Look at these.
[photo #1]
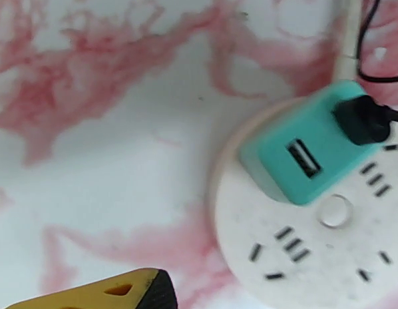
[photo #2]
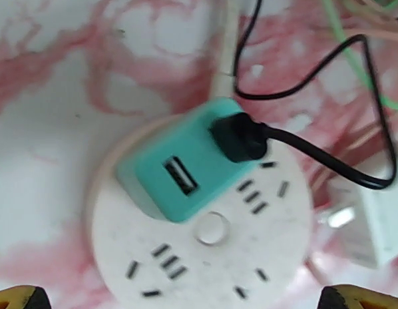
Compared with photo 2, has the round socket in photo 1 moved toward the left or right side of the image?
Right

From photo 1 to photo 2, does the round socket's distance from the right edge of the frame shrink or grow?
Grow

